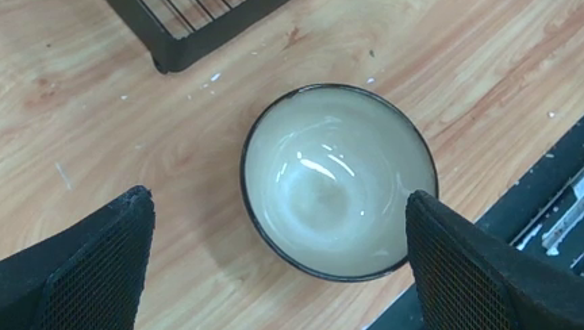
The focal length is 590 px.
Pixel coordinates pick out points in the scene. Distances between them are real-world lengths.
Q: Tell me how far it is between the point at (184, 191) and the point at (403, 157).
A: 154 mm
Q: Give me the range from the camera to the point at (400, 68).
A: 485 mm
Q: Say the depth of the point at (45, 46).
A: 422 mm
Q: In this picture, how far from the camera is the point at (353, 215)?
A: 424 mm
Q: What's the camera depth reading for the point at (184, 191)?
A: 413 mm
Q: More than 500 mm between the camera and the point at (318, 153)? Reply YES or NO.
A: NO
